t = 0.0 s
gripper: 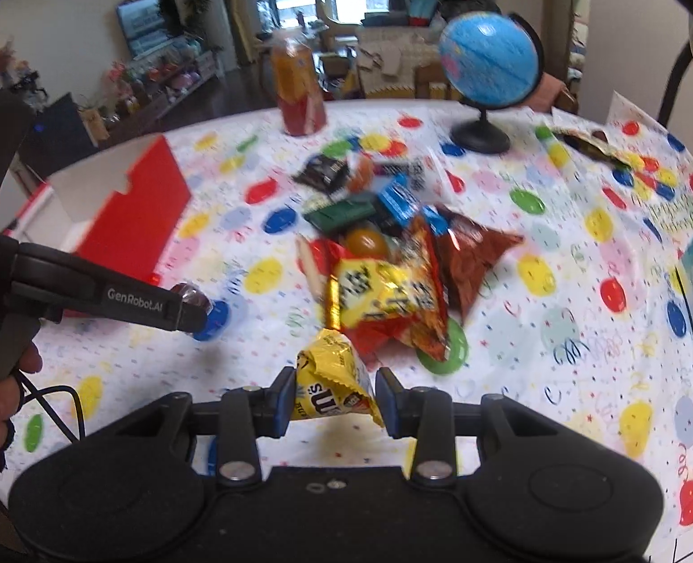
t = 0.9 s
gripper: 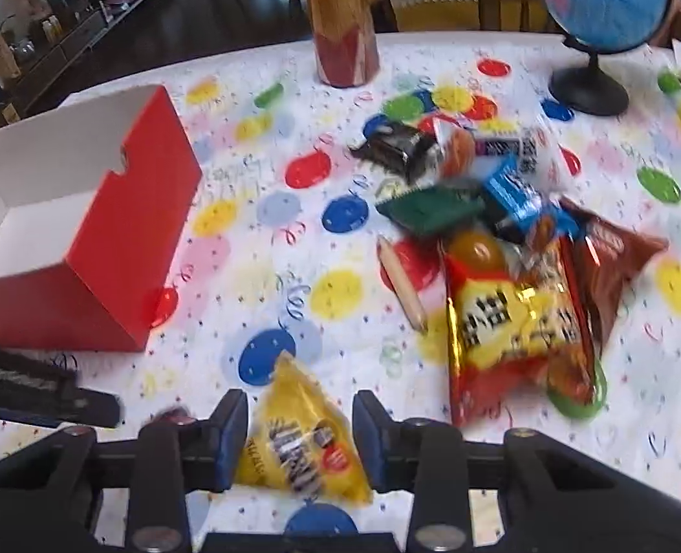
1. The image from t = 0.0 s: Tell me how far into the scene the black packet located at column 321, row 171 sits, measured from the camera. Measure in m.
Roughly 0.386 metres
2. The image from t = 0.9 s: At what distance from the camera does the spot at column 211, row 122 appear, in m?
Roughly 0.524 metres
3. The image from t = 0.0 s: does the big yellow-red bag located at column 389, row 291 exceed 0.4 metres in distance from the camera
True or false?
False
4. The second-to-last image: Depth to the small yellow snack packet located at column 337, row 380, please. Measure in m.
Roughly 0.122 metres
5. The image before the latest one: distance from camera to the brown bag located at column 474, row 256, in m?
Roughly 0.259 metres
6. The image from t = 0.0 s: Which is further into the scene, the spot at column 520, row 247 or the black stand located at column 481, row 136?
The black stand located at column 481, row 136
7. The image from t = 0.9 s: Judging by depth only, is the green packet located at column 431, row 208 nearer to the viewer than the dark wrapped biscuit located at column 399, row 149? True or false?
True
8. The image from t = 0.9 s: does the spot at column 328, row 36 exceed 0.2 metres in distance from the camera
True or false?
True
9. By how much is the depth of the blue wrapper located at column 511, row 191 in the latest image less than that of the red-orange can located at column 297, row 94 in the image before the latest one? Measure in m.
0.113 metres
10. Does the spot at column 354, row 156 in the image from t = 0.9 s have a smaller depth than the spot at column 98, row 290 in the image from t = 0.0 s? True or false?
False
